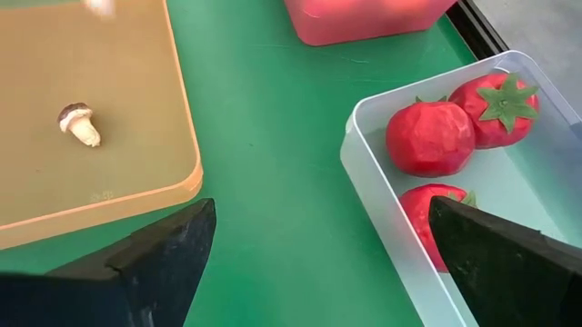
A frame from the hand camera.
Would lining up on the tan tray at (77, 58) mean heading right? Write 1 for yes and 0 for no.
0

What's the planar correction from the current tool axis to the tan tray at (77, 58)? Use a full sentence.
Aligning the claw with the tan tray at (77, 58) in the gripper's own frame takes 0.213 meters to the left and 0.051 meters up.

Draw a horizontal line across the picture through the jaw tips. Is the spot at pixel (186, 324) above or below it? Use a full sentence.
The spot at pixel (186, 324) appears below the jaw tips in the picture.

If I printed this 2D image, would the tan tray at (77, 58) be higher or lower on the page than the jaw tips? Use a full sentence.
In the 2D image, the tan tray at (77, 58) appears higher than the jaw tips.

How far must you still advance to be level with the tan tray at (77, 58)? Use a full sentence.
For the fingertips to be even with the tan tray at (77, 58), the arm must advance 0.199 meters.

